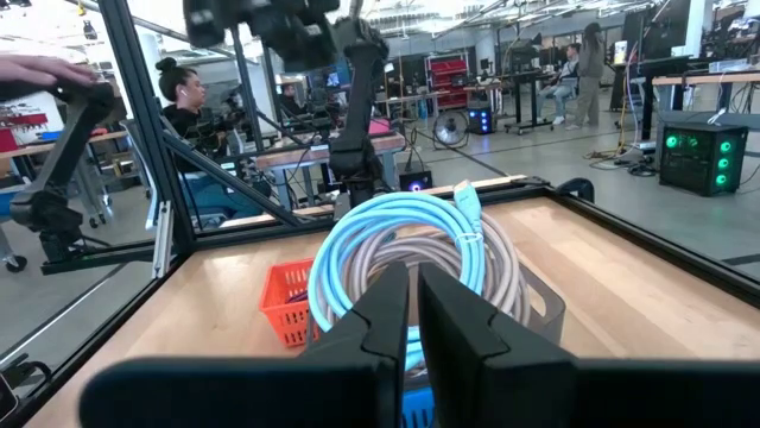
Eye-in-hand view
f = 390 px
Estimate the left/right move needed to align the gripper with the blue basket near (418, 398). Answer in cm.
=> right: 1.7 centimetres
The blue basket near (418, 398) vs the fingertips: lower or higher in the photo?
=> lower
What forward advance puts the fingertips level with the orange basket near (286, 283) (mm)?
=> 330 millimetres
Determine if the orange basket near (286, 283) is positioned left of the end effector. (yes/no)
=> yes
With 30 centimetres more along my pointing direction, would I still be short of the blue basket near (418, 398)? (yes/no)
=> no
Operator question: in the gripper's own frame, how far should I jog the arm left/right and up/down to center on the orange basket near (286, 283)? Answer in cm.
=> left: 12.7 centimetres, then down: 20.1 centimetres
